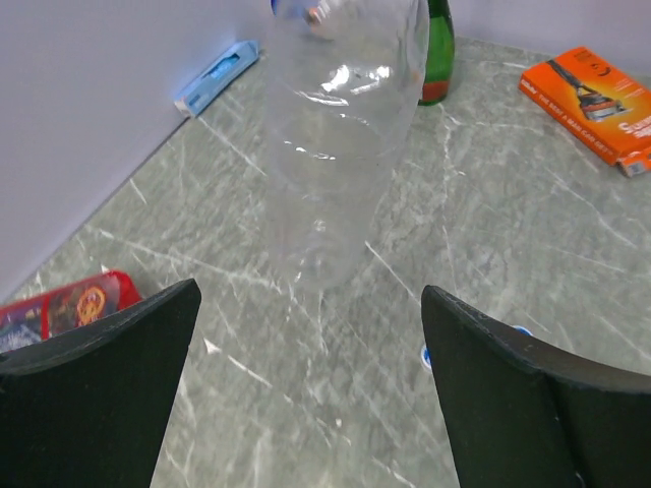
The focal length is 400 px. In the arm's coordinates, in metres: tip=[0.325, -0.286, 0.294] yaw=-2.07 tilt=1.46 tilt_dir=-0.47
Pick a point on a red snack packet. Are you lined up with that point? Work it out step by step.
Red snack packet: at (51, 314)
Going straight down, the gripper lands at: (369, 420)
Offset right in the picture ~ -0.337 m
Offset up in the picture ~ 0.100 m
Picture right, in the arm's axes = (cos(yaw), sin(yaw)) = (cos(-2.07), sin(-2.07)) = (-0.479, -0.878)
Picture up, in the arm's axes = (-sin(yaw), cos(yaw)) = (0.878, -0.479)
Move = offset right * picture right + offset up * picture up = -0.337 * (-0.479, -0.878) + 0.100 * (0.878, -0.479) = (0.249, 0.248) m
Target = tip + move = (0.325, -0.286) + (0.249, 0.248) = (0.574, -0.038) m
Distance to move = sqrt(0.249**2 + 0.248**2) = 0.351 m
Lined up (within 0.02 m)? 0.351 >= 0.02, so no
